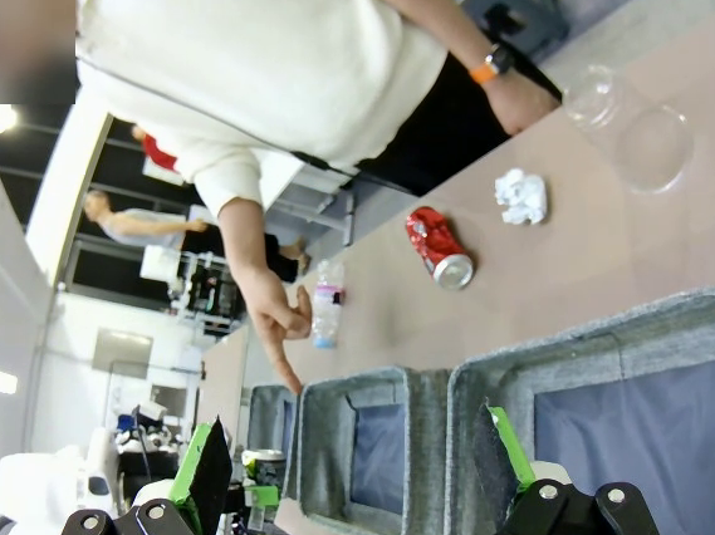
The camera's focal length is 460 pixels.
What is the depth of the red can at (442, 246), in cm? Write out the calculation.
Real size ≈ 4.8 cm
Edges: (422, 259), (454, 239)
Size in pixels = √((454 − 422)² + (259 − 239)²) = 38 px
Distance from the camera = focal length × real size / size in pixels = 460 × 4.8 / 38 = 58.1 cm
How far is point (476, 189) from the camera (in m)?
0.56
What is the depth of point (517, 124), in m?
0.52
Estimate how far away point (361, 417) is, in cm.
72.1
